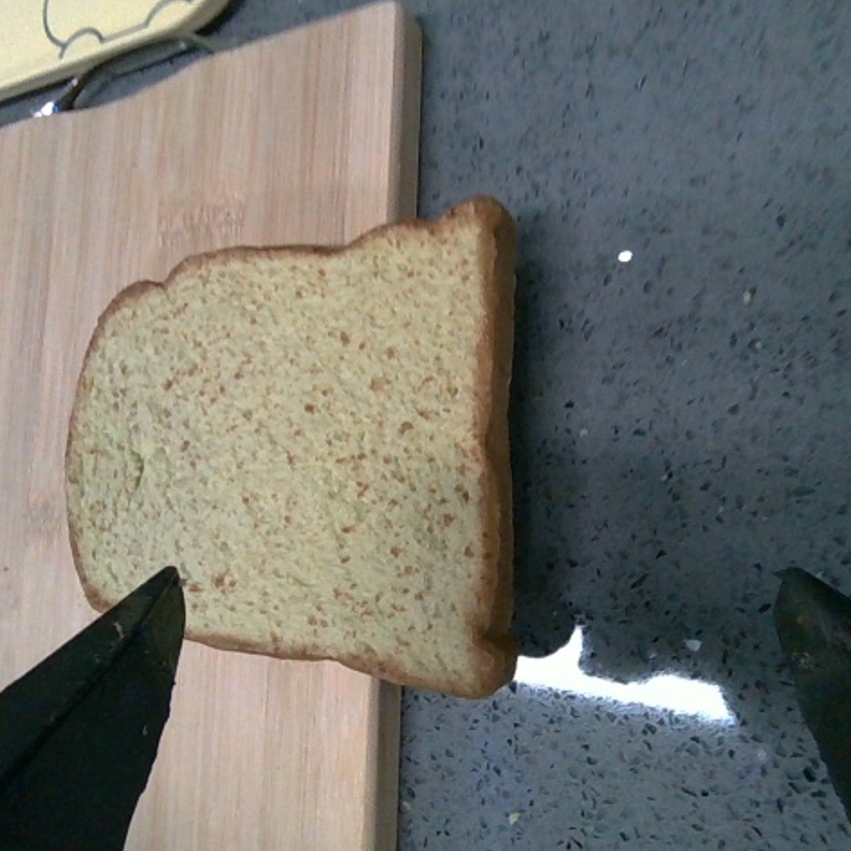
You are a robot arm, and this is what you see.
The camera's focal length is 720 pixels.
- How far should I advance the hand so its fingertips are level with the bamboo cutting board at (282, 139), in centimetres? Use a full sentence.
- Along where the gripper points, the separation between its tips and the bamboo cutting board at (282, 139) is 15.9 centimetres.
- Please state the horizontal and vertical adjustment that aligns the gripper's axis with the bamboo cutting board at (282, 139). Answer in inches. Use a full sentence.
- The alignment correction needed for the bamboo cutting board at (282, 139) in the gripper frame is 1.9 inches to the left and 1.4 inches up.
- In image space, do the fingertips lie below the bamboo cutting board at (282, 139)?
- Yes.
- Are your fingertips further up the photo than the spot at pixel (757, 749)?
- Yes.
